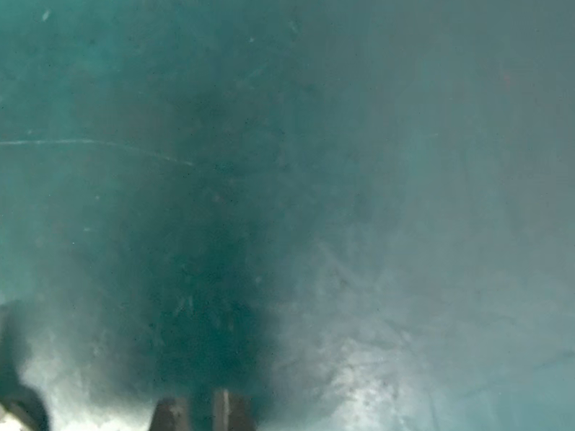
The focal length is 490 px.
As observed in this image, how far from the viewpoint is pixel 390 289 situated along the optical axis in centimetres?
13.0

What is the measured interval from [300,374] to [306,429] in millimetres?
13

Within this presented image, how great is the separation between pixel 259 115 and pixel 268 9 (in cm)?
2.4

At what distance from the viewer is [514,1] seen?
13.2cm

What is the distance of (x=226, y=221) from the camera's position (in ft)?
0.39

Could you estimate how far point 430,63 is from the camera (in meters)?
0.13

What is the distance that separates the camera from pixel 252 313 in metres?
0.12

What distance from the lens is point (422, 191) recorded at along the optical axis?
5.12 inches

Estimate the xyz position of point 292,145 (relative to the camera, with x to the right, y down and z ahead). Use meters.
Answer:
(0.000, -0.016, 0.121)

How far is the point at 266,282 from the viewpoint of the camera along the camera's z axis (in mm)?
123

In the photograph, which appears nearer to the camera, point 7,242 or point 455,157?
point 7,242

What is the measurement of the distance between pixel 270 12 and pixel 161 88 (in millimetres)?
32

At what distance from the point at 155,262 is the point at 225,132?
3.4 centimetres

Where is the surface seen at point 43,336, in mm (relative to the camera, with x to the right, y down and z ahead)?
(-59, 28, 111)

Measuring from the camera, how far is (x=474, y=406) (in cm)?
13.8

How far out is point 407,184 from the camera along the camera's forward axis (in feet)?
0.42

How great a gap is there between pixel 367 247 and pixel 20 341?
0.287ft

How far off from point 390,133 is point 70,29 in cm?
8.2

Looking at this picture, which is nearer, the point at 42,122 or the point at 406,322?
the point at 42,122

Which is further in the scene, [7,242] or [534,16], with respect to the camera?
[534,16]

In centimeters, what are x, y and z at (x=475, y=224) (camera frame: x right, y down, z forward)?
(4.3, 0.1, 13.4)
